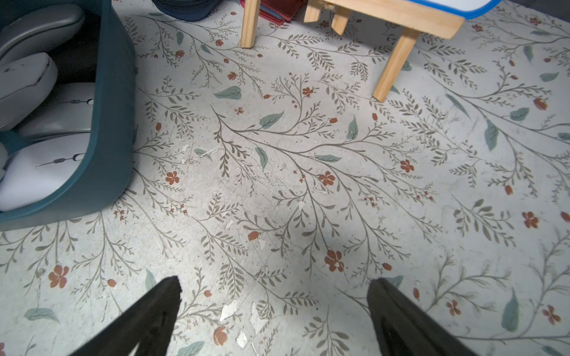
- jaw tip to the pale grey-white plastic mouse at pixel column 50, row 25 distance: 31.0 centimeters
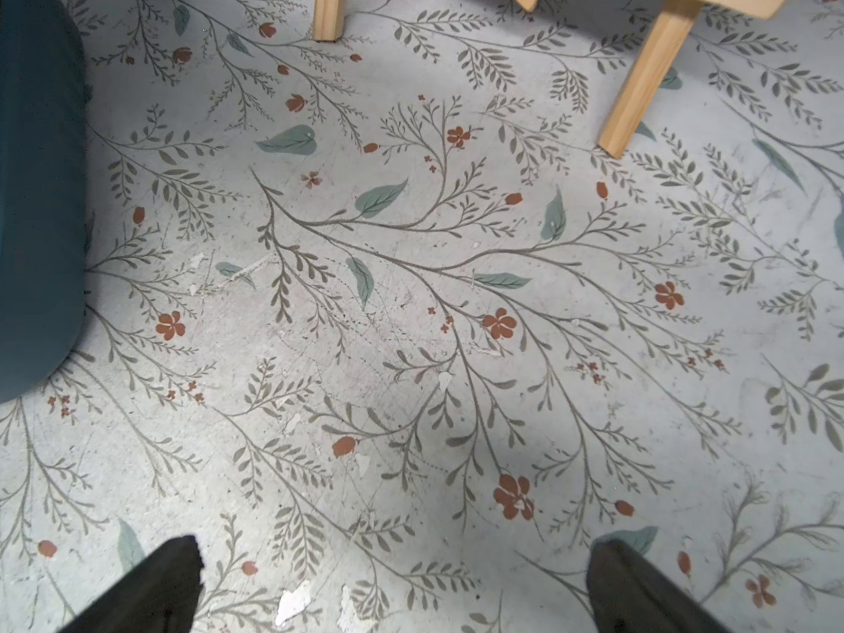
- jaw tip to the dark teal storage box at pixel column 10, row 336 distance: 16.1 centimeters
